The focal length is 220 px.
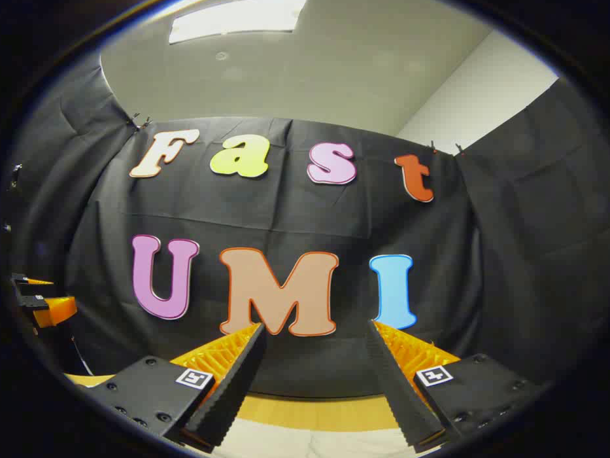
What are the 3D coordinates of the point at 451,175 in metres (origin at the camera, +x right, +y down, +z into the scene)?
(0.756, -0.326, 0.862)

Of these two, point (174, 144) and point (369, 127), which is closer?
point (174, 144)

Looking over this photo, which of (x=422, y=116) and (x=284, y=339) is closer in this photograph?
(x=284, y=339)

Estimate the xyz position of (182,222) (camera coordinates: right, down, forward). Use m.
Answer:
(-0.426, -0.026, 0.635)

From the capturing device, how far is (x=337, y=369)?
50.3 centimetres

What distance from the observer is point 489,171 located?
695 mm

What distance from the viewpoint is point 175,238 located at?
608 mm

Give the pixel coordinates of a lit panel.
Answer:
(237, 16)

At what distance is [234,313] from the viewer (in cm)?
53.7

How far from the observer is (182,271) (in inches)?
22.68

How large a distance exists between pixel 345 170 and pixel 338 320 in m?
0.613

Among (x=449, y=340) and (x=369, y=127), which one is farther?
(x=369, y=127)

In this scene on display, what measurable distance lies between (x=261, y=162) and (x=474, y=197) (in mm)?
1025

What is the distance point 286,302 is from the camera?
562 millimetres

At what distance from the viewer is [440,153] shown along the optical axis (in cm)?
92.7

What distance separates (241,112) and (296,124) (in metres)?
1.511

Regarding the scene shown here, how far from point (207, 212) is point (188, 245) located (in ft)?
0.461

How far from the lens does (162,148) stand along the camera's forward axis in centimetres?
72.9
